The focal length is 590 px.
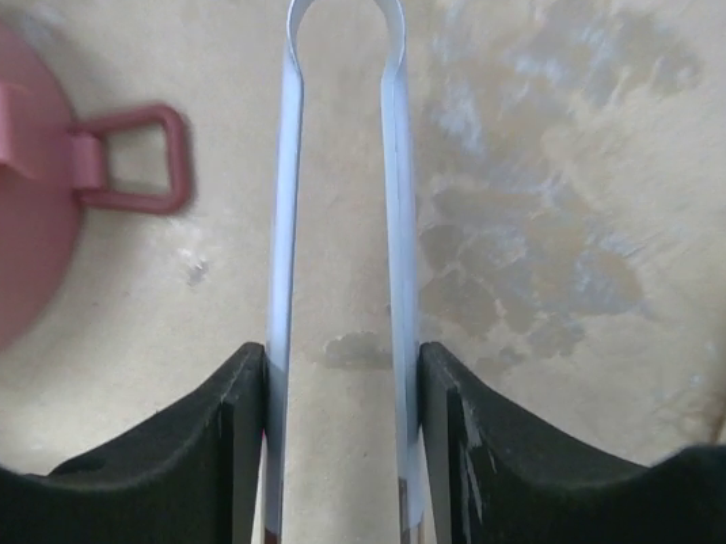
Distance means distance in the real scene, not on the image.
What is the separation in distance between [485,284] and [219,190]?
0.329 ft

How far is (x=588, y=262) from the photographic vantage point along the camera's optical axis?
0.694ft

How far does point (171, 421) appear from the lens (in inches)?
3.83

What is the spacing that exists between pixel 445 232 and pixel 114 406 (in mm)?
133

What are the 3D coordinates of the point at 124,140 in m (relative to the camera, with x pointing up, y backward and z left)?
(0.047, -0.208, 0.085)

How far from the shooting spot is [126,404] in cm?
20.7

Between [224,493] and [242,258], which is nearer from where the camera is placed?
[224,493]

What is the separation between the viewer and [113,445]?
0.088 meters

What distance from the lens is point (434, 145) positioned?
8.29 inches

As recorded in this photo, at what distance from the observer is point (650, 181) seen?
0.212 meters

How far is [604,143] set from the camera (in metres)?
0.212

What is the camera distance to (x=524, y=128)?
21.1 centimetres

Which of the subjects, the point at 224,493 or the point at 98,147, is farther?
the point at 98,147

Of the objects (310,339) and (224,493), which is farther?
(310,339)

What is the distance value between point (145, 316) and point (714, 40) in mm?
228

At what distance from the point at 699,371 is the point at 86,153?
227mm

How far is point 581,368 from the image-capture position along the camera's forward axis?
8.31 inches

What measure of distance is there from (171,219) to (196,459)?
14.0 cm

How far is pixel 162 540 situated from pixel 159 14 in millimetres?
194

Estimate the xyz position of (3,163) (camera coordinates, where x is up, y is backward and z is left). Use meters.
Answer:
(0.027, -0.146, 0.091)

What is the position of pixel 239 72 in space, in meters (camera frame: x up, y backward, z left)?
(0.071, -0.209, 0.044)
